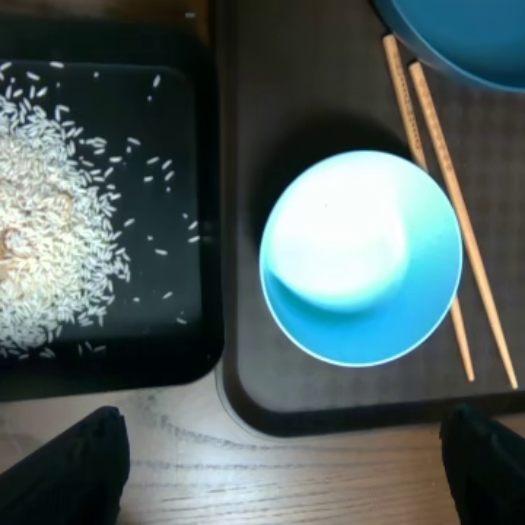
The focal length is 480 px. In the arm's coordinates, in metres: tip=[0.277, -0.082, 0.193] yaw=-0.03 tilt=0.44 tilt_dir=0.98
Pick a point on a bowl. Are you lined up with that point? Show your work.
Bowl: pixel (360, 250)
Spot straight below the gripper: (198, 290)
Offset right in the picture ≈ 0.103 m
Offset up in the picture ≈ 0.025 m
Picture right, in the arm's axes = (cos(yaw), sin(yaw)) = (cos(-0.03), sin(-0.03)) = (1.000, -0.030)
Picture up, in the arm's axes = (-sin(yaw), cos(yaw)) = (0.030, 1.000)
Move = offset right · picture right + offset up · picture up = 0.103 · (1.000, -0.030) + 0.025 · (0.030, 1.000) = (0.104, 0.022) m
New position = tip + move = (0.277, -0.082) + (0.104, 0.022) = (0.381, -0.060) m
Length of the move = √(0.104² + 0.022²) = 0.106 m
Lined up (within 0.02 m)? 0.106 ≥ 0.02, so no
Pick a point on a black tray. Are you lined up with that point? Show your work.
Black tray: pixel (164, 352)
Spot straight below the gripper: (198, 290)
Offset right in the picture ≈ -0.021 m
Offset up in the picture ≈ -0.038 m
Picture right, in the arm's axes = (cos(yaw), sin(yaw)) = (cos(-0.03), sin(-0.03)) = (1.000, -0.030)
Picture up, in the arm's axes = (-sin(yaw), cos(yaw)) = (0.030, 1.000)
Move = offset right · picture right + offset up · picture up = -0.021 · (1.000, -0.030) + (-0.038) · (0.030, 1.000) = (-0.022, -0.037) m
New position = tip + move = (0.277, -0.082) + (-0.022, -0.037) = (0.255, -0.119) m
Length of the move = √((-0.022)² + (-0.037)²) = 0.043 m
Lined up (within 0.02 m)? 0.043 ≥ 0.02, so no
